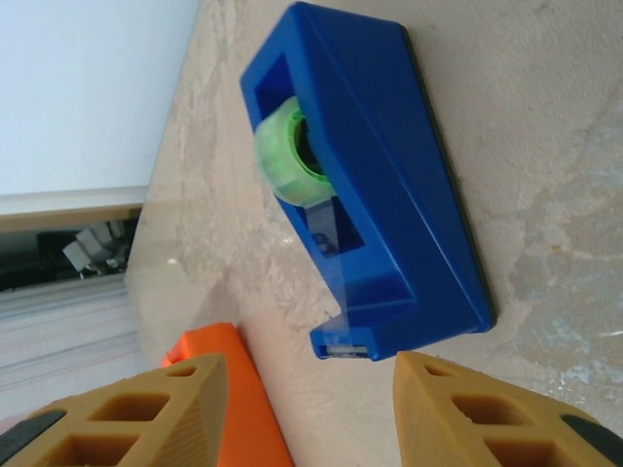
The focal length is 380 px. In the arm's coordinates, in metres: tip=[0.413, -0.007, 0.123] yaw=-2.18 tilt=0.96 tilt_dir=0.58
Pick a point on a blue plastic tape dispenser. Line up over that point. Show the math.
Blue plastic tape dispenser: pixel (389, 164)
Going straight down, the gripper lands at: (525, 287)
Error right in the picture ≈ -0.038 m
Error up in the picture ≈ 0.051 m
Picture right, in the arm's axes = (cos(yaw), sin(yaw)) = (cos(-2.18), sin(-2.18)) = (-0.572, -0.820)
Picture up, in the arm's axes = (-sin(yaw), cos(yaw)) = (0.820, -0.572)
Move = error right * picture right + error up * picture up = -0.038 * (-0.572, -0.820) + 0.051 * (0.820, -0.572) = (0.064, 0.002) m
Target = tip + move = (0.413, -0.007) + (0.064, 0.002) = (0.477, -0.005) m
Length of the move = sqrt(0.064^2 + 0.002^2) = 0.064 m
Lined up already (within 0.02 m)? 0.064 >= 0.02, so no
